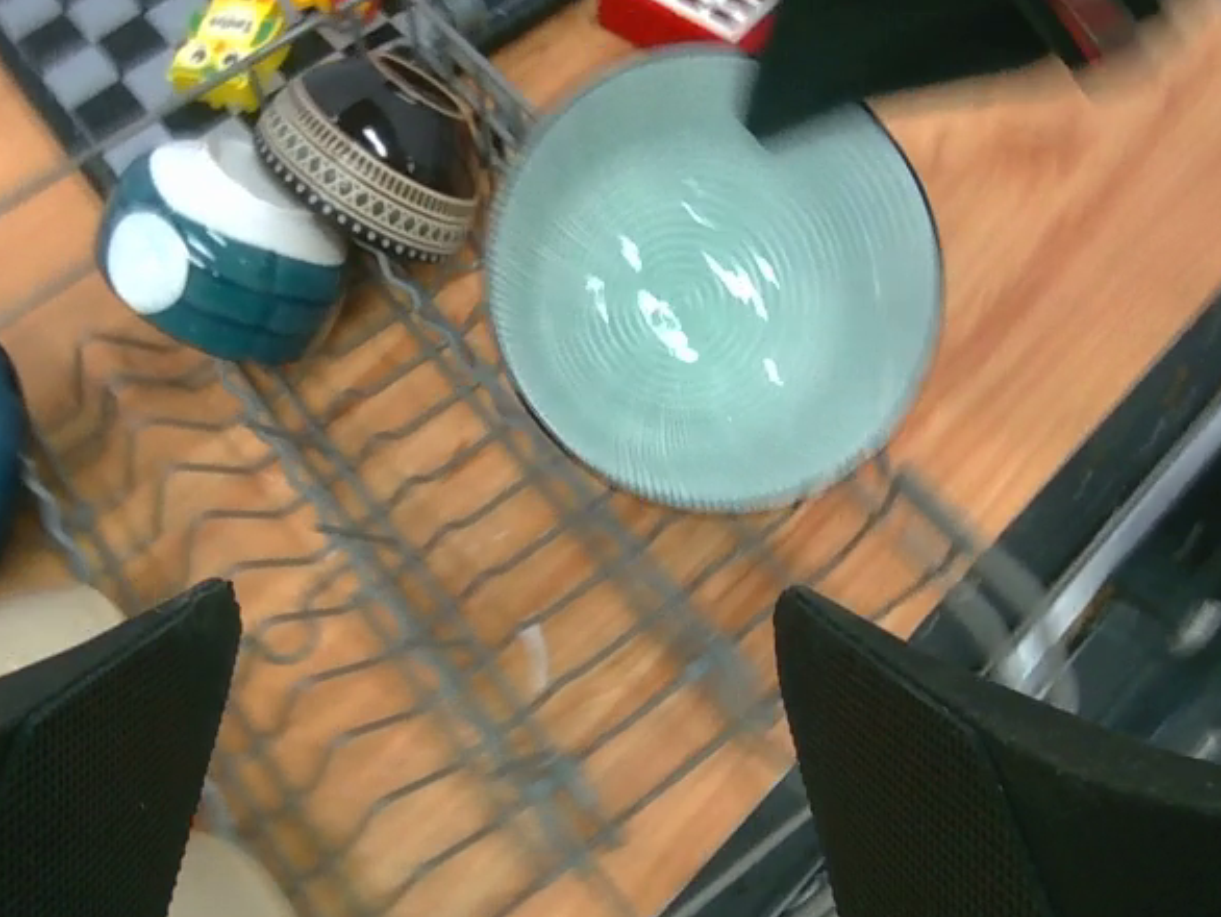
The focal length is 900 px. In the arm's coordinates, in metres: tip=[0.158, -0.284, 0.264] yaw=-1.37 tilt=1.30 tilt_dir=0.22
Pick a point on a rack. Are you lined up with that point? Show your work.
Rack: at (505, 742)
Going straight down, the gripper lands at: (549, 784)
Offset right in the picture ≈ -0.018 m
Offset up in the picture ≈ 0.016 m
Picture right, in the arm's axes = (cos(yaw), sin(yaw)) = (cos(-1.37), sin(-1.37)) = (0.199, -0.980)
Picture up, in the arm's axes = (-sin(yaw), cos(yaw)) = (0.980, 0.199)
Move = offset right × picture right + offset up × picture up = -0.018 × (0.199, -0.980) + 0.016 × (0.980, 0.199) = (0.012, 0.021) m
Target = tip + move = (0.158, -0.284) + (0.012, 0.021) = (0.170, -0.263) m
Length of the move = √(0.012² + 0.021²) = 0.024 m
Lined up (within 0.02 m)? 0.024 ≥ 0.02, so no
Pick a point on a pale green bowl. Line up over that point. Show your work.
Pale green bowl: at (713, 263)
Going straight down, the gripper lands at: (549, 784)
Offset right in the picture ≈ 0.051 m
Offset up in the picture ≈ 0.111 m
Picture right, in the arm's axes = (cos(yaw), sin(yaw)) = (cos(-1.37), sin(-1.37)) = (0.199, -0.980)
Picture up, in the arm's axes = (-sin(yaw), cos(yaw)) = (0.980, 0.199)
Move = offset right × picture right + offset up × picture up = 0.051 × (0.199, -0.980) + 0.111 × (0.980, 0.199) = (0.119, -0.028) m
Target = tip + move = (0.158, -0.284) + (0.119, -0.028) = (0.277, -0.312) m
Length of the move = √(0.119² + (-0.028)²) = 0.122 m
Lined up before the move (within 0.02 m)? 0.122 ≥ 0.02, so no
